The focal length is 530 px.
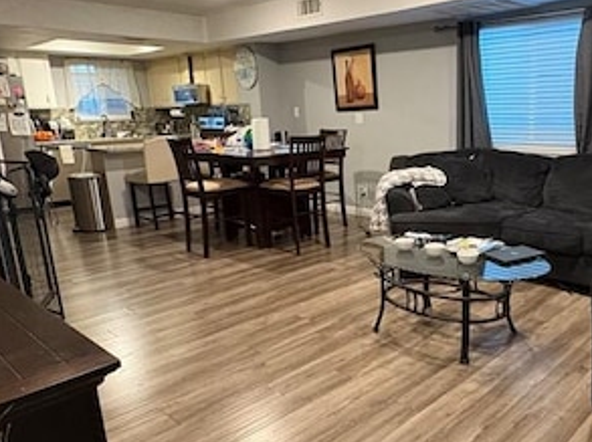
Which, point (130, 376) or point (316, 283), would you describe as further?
point (316, 283)

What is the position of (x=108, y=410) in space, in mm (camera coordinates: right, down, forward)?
(-787, 846, 2580)

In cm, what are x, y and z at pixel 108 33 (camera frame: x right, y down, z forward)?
(-173, -183, 581)

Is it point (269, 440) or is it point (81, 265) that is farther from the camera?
point (81, 265)

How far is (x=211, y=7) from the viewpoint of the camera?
19.9 feet

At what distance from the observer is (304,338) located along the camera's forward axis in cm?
310

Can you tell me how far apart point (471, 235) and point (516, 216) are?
36 cm

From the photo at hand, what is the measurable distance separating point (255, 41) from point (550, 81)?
3.58 m

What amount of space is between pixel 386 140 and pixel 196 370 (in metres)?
3.79

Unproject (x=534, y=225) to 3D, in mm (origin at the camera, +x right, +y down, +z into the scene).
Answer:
(1697, 28, 3493)

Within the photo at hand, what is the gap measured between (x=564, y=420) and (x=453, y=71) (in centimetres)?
389

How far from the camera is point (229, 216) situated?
564cm

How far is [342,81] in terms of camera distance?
6262 mm

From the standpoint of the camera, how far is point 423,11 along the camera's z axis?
442 cm

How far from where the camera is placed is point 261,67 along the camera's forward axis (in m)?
6.88

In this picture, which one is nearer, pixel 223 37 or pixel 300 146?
pixel 300 146

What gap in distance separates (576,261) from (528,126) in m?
1.78

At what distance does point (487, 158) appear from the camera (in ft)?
14.6

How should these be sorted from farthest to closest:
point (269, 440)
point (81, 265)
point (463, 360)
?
1. point (81, 265)
2. point (463, 360)
3. point (269, 440)

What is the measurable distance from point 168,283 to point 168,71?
478 centimetres

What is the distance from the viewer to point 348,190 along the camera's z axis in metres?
6.51

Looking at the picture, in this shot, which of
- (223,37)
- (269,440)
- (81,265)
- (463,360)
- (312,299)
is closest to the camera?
(269,440)

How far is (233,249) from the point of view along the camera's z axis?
5.34 m
